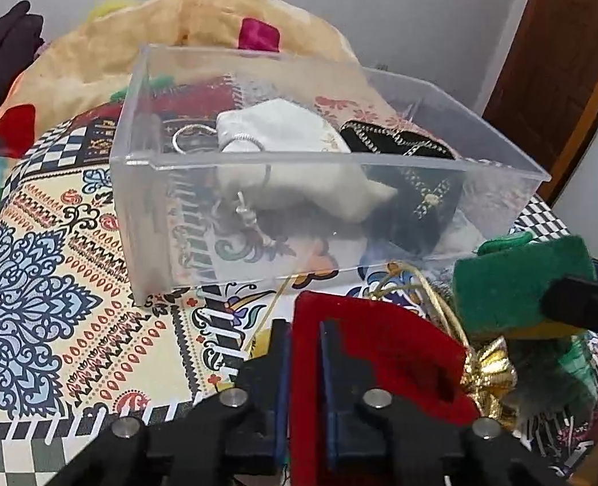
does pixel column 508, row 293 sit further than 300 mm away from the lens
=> nope
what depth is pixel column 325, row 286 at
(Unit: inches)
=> 7.2 in
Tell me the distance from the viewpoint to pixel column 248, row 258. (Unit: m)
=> 0.159 m
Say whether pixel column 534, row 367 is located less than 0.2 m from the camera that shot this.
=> yep
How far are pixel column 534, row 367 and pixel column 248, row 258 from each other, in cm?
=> 14.7 cm
